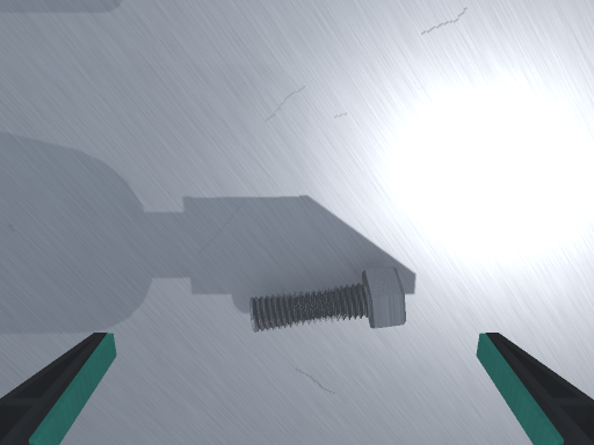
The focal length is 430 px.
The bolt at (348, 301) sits 116mm from the camera.
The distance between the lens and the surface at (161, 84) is 109mm.
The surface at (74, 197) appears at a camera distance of 117mm.
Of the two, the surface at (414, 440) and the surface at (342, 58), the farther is the surface at (414, 440).
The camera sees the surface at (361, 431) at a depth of 142mm.
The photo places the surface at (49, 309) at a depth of 126mm.
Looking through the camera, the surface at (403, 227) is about 121mm away.
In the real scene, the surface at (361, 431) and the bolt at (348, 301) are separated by 54mm, point to point.
